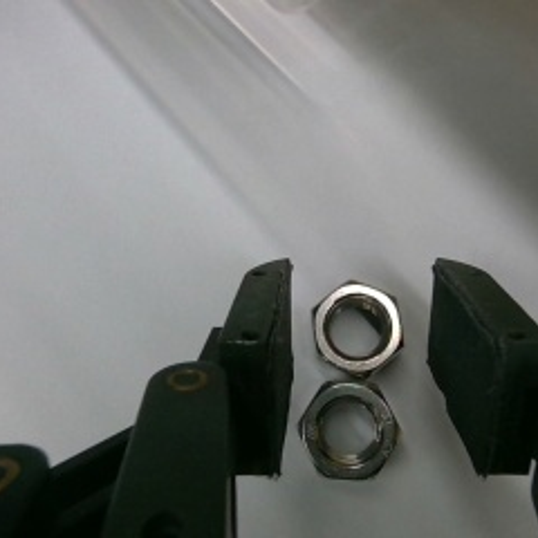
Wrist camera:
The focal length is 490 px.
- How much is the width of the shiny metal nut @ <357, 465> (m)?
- 0.021 meters.
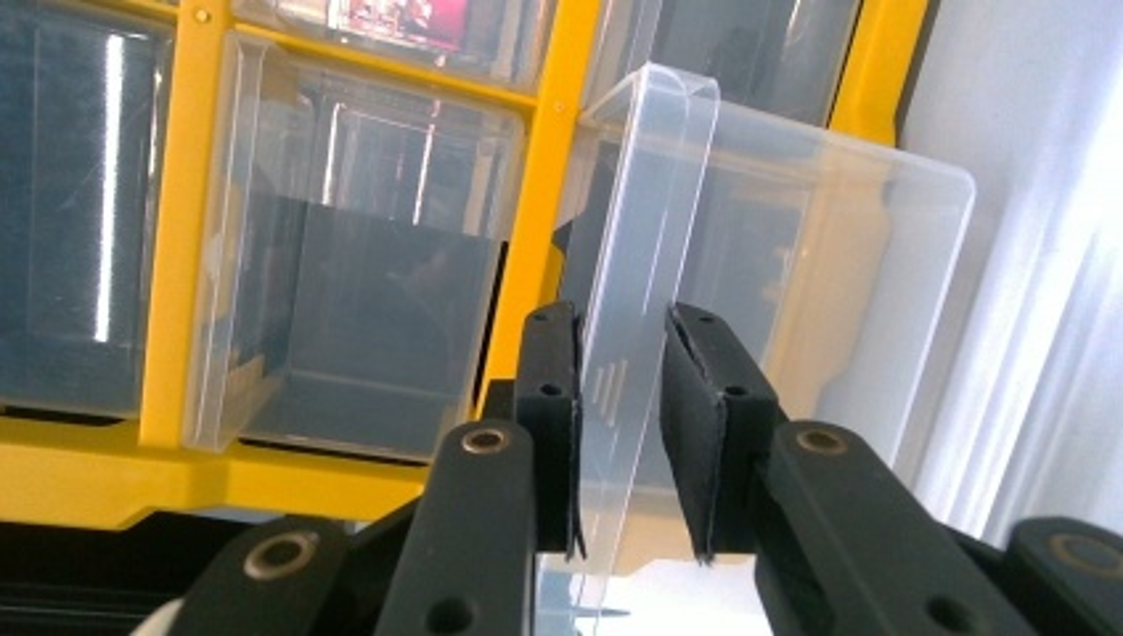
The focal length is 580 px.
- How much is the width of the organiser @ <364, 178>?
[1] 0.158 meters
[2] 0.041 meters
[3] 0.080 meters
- 3
